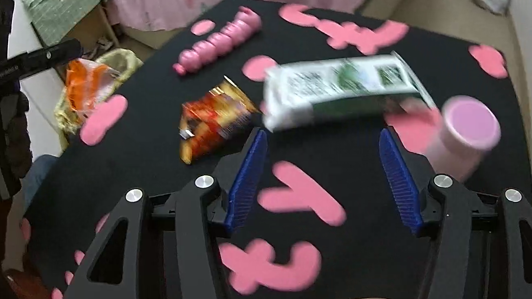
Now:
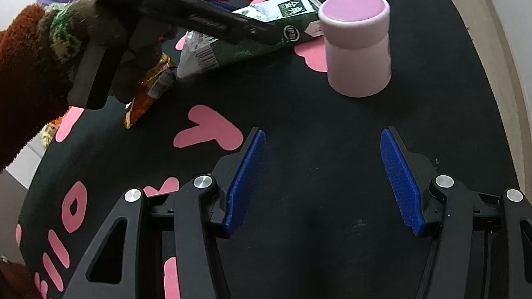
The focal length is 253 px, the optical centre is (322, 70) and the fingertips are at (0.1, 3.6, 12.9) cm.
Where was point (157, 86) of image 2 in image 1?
[233, 127]
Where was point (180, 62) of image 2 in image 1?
[269, 111]
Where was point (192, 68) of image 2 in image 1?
[284, 122]
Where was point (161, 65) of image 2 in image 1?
[237, 102]
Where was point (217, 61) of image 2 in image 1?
[311, 119]
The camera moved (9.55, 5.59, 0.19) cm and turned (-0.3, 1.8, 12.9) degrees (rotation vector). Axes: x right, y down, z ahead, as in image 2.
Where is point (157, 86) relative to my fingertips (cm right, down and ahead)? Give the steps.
In image 1: (233, 127)
Lens distortion: too large to triangulate
Depth by eye ~ 21.7 cm
Right of the camera ~ -16.8 cm
Down from the camera ~ 1.6 cm
From the fingertips = (right, down, depth) - fingertips = (-16.8, 1.6, 21.7) - (0.1, 3.6, 12.9) = (-16.9, -2.0, 8.8) cm
Between the fingers? no
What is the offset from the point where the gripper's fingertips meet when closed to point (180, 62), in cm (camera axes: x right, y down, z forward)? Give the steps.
In image 1: (269, 111)
Lens distortion: too large to triangulate
Depth by eye ~ 22.3 cm
Right of the camera ~ -14.2 cm
Down from the camera ~ -0.8 cm
From the fingertips = (right, down, depth) - fingertips = (-14.2, -0.8, 22.3) - (0.1, 3.6, 12.9) = (-14.3, -4.4, 9.4) cm
Between the fingers? no
